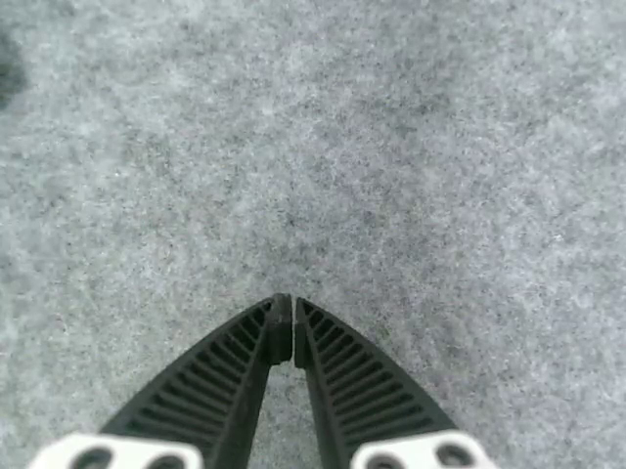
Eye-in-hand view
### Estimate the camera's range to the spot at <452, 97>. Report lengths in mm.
About 145 mm from the camera.

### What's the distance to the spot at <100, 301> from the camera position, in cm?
13.8 cm, roughly.

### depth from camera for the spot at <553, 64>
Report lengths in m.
Approximately 0.146 m.

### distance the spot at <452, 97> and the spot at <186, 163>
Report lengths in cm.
roughly 9.0 cm

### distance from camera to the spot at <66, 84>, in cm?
About 14.6 cm.

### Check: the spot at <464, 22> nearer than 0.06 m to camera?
No

